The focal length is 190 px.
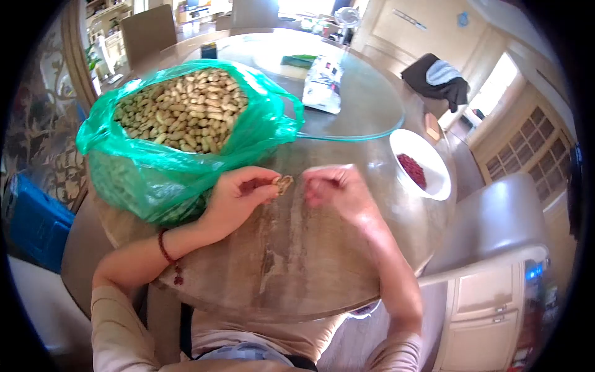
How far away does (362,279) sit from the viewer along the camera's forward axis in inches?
11.09

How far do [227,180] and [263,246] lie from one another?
12.1 centimetres

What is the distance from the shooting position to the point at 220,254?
10.48 inches

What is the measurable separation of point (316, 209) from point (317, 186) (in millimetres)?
61

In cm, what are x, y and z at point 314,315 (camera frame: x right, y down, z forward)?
(3.6, 20.1, 25.8)

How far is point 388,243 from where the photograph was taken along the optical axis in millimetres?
234

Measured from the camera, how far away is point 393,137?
45.2cm

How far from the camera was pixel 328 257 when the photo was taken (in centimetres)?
29.3

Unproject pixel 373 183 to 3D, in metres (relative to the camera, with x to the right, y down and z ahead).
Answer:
(0.180, -0.016, 0.393)

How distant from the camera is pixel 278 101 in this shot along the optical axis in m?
0.31

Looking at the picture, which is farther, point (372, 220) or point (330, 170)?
point (330, 170)

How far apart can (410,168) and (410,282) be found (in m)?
0.29

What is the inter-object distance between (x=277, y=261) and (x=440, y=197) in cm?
38.7

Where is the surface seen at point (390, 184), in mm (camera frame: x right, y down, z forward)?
(227, -15, 395)

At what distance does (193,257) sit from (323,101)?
1.294ft

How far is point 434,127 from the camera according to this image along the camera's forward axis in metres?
0.56

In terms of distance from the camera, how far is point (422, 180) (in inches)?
16.14

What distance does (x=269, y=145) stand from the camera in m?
0.28

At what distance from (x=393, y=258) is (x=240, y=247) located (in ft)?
0.76
